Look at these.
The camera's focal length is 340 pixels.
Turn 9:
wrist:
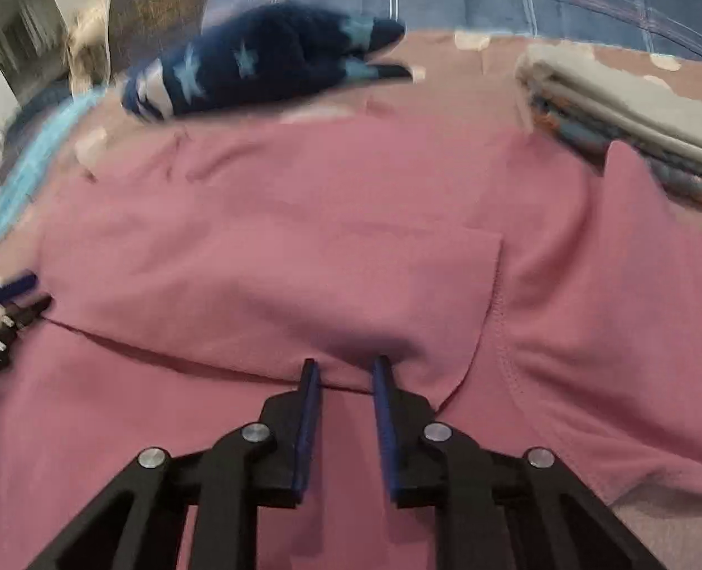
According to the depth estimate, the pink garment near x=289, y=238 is 152 millimeters from the camera.
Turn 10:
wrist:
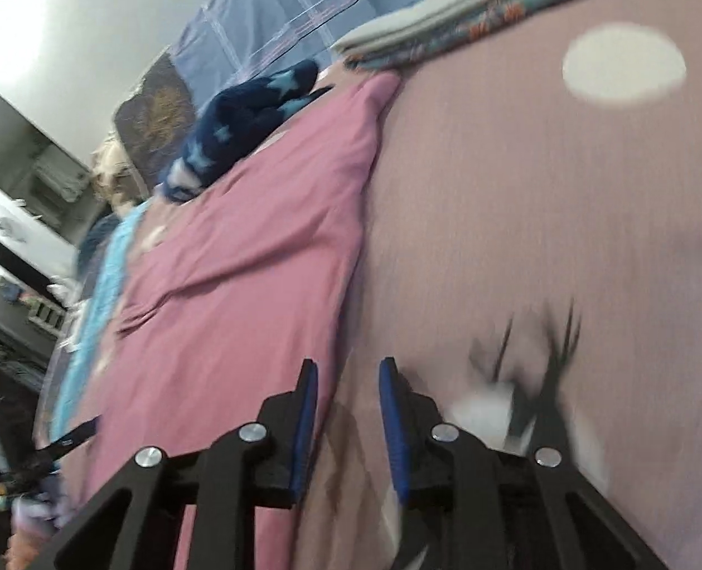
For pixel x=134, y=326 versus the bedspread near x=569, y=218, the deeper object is pixel x=134, y=326.
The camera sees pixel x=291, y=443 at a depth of 77 millimeters.
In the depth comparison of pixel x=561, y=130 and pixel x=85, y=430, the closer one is pixel x=561, y=130.
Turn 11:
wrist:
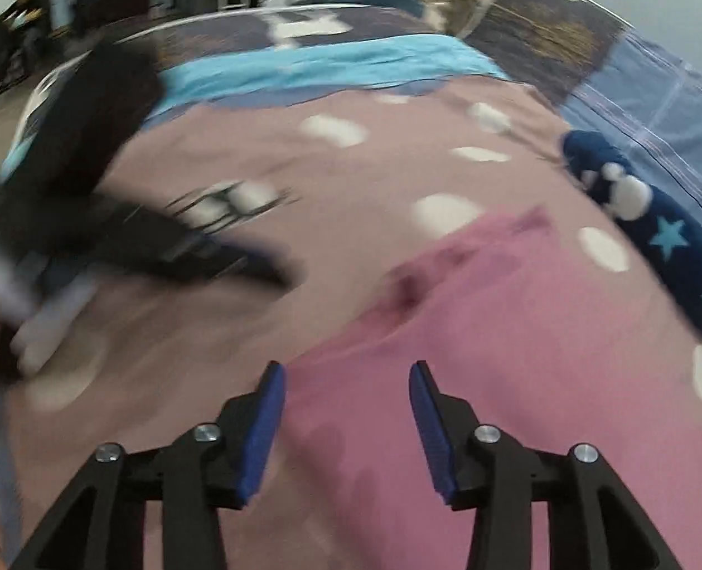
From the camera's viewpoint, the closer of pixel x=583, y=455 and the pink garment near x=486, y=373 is pixel x=583, y=455.
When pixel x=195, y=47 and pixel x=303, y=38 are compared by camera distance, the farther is pixel x=303, y=38.
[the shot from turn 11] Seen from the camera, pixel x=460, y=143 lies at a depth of 424 millimeters.
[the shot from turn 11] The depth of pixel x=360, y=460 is 146 millimeters.
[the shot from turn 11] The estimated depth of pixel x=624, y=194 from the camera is 328 millimeters.
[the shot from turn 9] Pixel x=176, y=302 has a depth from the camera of 145 millimeters.
